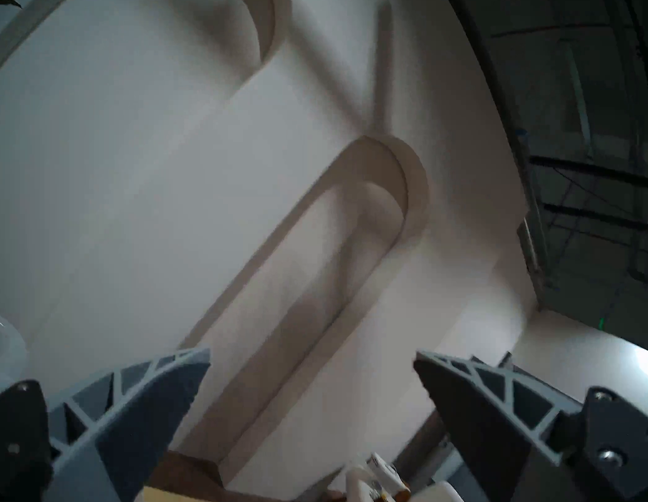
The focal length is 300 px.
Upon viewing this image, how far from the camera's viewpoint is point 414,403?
2664 millimetres

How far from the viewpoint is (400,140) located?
157.7 cm

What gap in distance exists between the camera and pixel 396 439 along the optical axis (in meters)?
2.664

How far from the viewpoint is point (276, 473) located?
5.620 feet

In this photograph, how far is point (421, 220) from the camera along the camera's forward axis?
186.2 centimetres

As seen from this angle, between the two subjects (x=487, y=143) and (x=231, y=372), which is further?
(x=487, y=143)

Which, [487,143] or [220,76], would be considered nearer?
[220,76]

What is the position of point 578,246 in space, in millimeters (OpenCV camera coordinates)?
(4300, -120, 4620)

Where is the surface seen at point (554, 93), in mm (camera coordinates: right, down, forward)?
(2704, -1874, 3133)

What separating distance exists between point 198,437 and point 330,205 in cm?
156.0

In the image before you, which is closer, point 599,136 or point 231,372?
point 231,372

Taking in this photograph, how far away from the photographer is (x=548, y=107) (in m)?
3.119

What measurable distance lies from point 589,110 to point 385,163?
3425 mm

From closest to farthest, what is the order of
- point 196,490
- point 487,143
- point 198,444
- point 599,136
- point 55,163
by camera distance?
1. point 55,163
2. point 196,490
3. point 198,444
4. point 487,143
5. point 599,136

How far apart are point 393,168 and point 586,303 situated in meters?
4.667

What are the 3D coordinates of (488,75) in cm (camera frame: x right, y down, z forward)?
(107.3, -115.1, 183.2)

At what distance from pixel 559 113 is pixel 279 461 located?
4601 mm

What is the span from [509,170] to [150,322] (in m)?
2.488

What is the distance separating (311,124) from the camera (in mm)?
1305

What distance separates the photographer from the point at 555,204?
3.222 metres

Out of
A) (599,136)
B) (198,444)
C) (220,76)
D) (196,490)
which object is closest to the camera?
(220,76)

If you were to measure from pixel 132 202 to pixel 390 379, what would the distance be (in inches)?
73.71

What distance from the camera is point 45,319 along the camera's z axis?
1.050 metres
